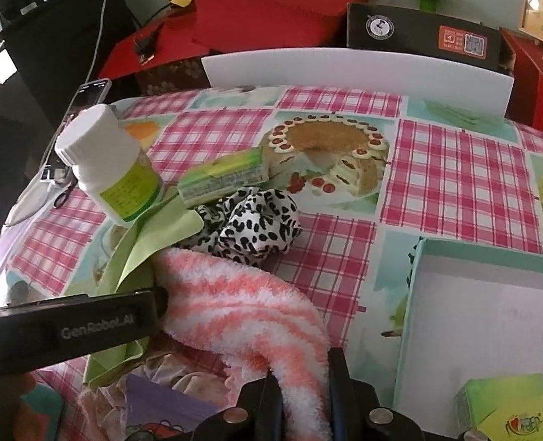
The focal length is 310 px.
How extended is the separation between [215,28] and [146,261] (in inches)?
14.28

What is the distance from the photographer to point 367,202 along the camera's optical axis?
213 millimetres

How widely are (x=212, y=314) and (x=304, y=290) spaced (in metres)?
0.062

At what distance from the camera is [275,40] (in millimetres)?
362

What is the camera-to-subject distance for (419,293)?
159mm

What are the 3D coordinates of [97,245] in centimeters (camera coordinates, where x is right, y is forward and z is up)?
(-16.5, 25.9, -1.7)

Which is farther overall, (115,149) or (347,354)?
(115,149)

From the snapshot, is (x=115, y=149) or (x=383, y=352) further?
(x=115, y=149)

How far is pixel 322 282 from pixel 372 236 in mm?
46

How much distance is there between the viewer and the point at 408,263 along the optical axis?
0.177 m

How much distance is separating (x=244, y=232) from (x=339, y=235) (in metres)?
0.065

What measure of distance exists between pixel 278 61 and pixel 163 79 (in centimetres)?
37.7

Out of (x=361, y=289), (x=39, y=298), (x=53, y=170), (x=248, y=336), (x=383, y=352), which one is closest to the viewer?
(x=248, y=336)

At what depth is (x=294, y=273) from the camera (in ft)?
0.628

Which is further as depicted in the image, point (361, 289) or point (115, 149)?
point (115, 149)

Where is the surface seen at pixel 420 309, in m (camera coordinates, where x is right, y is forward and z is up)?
(0.083, 0.153, -0.048)

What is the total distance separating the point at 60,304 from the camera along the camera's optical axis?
9.4 centimetres

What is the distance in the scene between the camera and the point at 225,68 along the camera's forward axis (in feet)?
1.362

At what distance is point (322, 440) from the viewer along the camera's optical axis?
75 millimetres

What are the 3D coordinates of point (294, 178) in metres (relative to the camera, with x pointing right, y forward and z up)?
(0.018, 0.245, 0.033)

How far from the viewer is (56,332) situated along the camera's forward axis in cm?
8.7

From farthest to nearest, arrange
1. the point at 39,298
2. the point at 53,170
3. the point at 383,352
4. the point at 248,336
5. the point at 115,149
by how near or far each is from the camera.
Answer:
the point at 53,170 → the point at 39,298 → the point at 115,149 → the point at 383,352 → the point at 248,336

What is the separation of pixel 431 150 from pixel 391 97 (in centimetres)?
9.2
